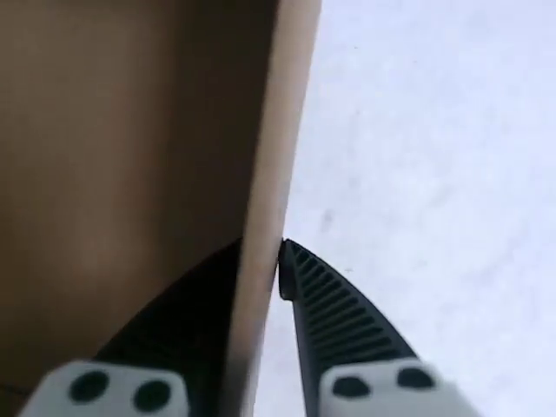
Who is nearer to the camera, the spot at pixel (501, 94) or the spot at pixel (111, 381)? The spot at pixel (111, 381).
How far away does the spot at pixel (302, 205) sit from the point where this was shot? 15.8 centimeters.
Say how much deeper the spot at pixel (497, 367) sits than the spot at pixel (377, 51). 2.4 centimeters.
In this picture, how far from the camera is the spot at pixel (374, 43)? 14.9 centimeters.
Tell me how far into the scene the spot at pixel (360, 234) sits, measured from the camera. 16.0 centimeters.
